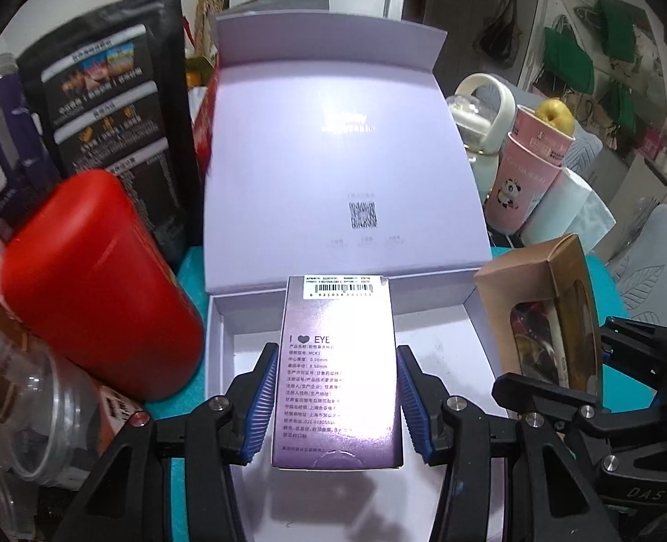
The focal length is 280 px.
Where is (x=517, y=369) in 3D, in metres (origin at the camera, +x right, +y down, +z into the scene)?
(0.089, 0.047, 0.106)

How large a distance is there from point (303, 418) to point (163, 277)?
0.123 meters

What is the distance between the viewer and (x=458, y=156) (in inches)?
8.50

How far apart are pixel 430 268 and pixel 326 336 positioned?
0.115 metres

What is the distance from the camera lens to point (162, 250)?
21.1 centimetres

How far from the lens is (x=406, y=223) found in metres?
0.197

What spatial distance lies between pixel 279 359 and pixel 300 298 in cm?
3.0

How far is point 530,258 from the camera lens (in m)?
0.090

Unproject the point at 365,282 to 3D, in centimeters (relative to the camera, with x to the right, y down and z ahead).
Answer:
(1.5, 0.5, 13.0)

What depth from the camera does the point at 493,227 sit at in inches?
13.64

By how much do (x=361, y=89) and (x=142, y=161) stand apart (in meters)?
0.196

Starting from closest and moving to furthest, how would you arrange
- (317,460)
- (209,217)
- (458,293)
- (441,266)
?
(317,460), (209,217), (441,266), (458,293)

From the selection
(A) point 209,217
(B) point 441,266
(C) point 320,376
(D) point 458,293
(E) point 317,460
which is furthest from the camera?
(D) point 458,293

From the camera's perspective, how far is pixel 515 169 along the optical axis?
0.274 m

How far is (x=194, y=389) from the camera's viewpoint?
18.1 cm

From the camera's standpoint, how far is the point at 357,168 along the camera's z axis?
19.7cm

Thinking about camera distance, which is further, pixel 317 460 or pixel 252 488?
pixel 252 488

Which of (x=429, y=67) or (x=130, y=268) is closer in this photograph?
(x=130, y=268)

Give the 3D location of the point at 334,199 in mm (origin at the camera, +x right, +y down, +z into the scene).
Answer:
(1, -51, 191)

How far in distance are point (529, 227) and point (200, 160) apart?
1.355 feet

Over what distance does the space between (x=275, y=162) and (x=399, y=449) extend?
19.1 centimetres

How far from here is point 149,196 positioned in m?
0.180

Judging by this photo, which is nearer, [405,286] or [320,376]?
[320,376]
